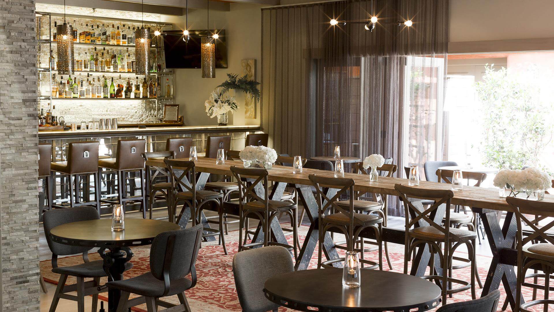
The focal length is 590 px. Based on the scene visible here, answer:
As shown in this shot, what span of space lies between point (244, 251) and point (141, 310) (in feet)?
6.26

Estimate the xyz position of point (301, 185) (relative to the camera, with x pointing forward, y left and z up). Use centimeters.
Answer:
(554, -22, -28)

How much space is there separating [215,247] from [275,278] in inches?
158

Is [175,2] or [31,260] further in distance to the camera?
[175,2]

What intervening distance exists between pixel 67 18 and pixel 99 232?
7.88 meters

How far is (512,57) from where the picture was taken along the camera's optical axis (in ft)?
29.1

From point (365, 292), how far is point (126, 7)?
30.3 feet

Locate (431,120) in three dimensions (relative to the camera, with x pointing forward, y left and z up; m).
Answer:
(8.09, -2.10, 0.48)

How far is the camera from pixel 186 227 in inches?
286

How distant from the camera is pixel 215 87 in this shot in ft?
35.4

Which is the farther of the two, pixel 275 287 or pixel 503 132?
pixel 503 132

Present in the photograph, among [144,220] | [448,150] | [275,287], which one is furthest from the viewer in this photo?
[448,150]

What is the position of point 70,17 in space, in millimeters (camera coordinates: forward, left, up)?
(10602, 3689, 2469)

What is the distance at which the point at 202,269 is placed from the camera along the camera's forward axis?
18.7 ft

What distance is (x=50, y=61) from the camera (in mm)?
9719

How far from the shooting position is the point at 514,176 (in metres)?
4.31

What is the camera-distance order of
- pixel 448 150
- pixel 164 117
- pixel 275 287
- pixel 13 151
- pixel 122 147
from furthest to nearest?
pixel 164 117, pixel 448 150, pixel 122 147, pixel 13 151, pixel 275 287

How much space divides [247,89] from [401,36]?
286 centimetres

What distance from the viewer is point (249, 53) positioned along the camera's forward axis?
33.6ft

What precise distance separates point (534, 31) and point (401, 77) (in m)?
1.84

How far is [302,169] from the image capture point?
20.0 feet

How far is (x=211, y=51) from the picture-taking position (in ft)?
26.8

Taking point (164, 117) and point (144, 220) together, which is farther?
point (164, 117)
